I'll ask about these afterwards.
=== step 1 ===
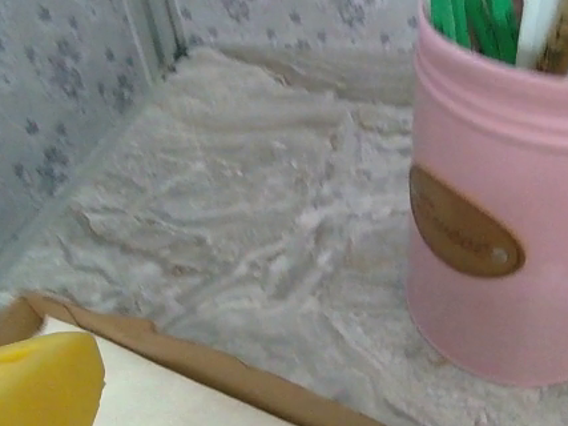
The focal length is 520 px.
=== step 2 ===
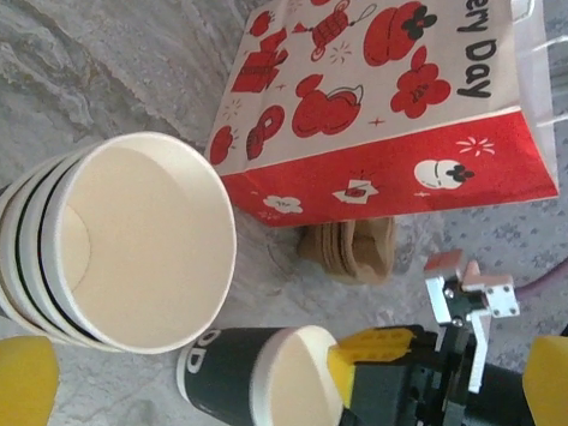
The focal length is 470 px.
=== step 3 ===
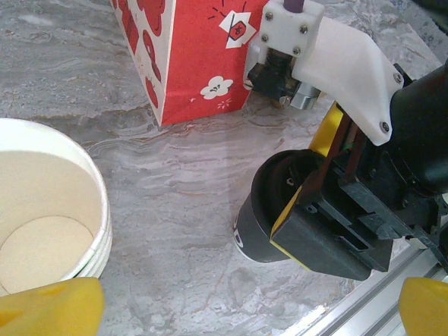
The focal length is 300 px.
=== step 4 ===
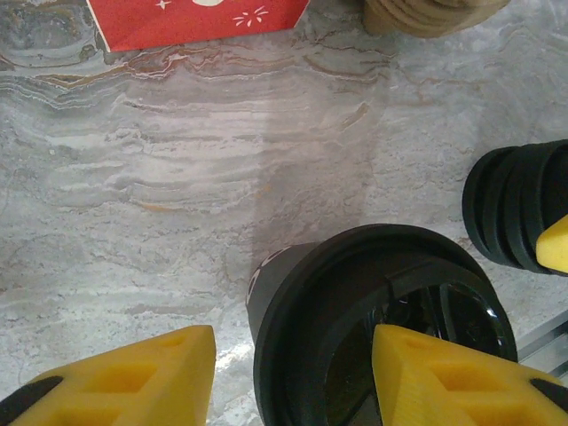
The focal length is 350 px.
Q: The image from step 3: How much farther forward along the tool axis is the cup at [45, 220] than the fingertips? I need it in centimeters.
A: about 11cm
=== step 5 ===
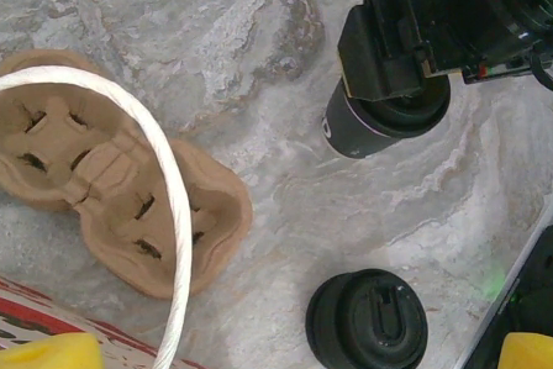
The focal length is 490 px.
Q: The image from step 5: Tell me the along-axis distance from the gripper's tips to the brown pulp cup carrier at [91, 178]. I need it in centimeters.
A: about 24cm
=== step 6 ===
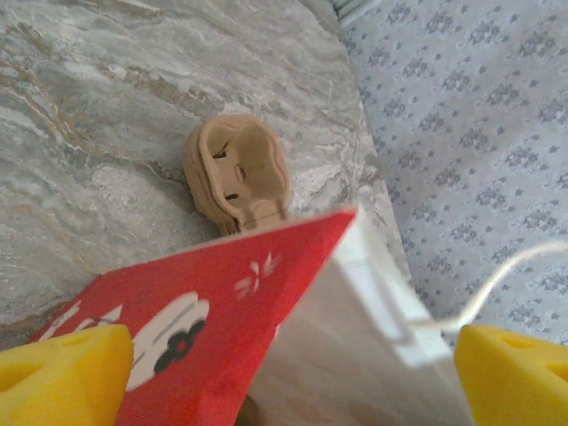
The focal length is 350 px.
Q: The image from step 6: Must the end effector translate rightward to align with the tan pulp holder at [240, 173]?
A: no
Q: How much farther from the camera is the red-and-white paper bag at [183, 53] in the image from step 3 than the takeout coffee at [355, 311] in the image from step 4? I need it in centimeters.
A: 16cm
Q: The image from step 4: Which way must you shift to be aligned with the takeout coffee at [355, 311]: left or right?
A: right
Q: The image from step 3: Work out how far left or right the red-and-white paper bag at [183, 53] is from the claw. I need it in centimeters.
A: left 6cm
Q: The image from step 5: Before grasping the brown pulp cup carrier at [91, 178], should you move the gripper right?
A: no
